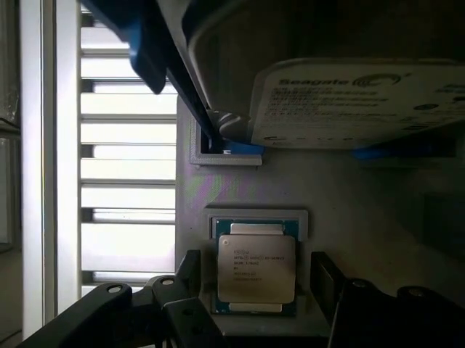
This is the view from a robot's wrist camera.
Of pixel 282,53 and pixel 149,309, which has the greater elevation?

pixel 282,53

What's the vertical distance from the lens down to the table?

16.9 centimeters

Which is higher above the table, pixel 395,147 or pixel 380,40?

pixel 380,40

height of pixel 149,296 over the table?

7.3 centimeters

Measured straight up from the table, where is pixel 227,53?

12.5 centimeters

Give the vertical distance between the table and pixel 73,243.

0.0 centimeters

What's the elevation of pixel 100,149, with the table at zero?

0.0 centimeters

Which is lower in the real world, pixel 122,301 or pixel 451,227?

pixel 451,227

